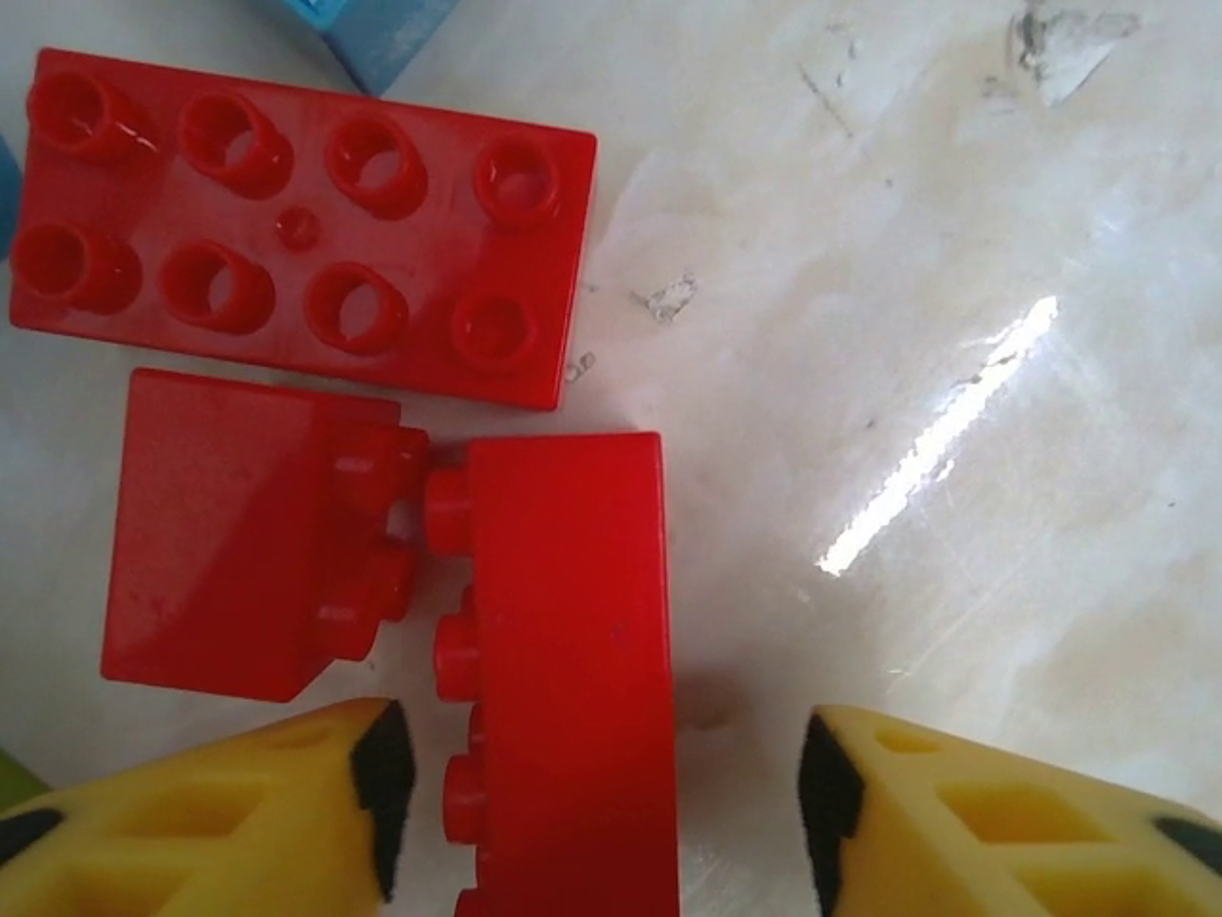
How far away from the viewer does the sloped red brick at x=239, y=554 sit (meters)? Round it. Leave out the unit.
0.07
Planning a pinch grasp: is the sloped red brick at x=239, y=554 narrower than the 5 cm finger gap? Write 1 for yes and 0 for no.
1
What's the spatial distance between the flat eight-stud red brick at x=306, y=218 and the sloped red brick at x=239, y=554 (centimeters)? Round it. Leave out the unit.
4
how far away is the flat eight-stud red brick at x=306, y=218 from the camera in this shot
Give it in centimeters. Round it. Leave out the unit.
9
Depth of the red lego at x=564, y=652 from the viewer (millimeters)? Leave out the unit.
77
